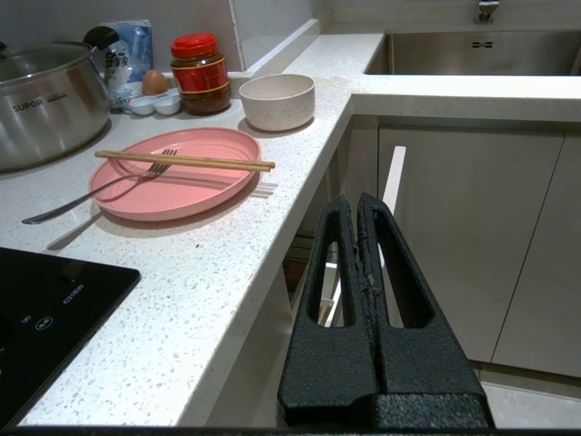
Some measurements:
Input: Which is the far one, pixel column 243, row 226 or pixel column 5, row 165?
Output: pixel column 5, row 165
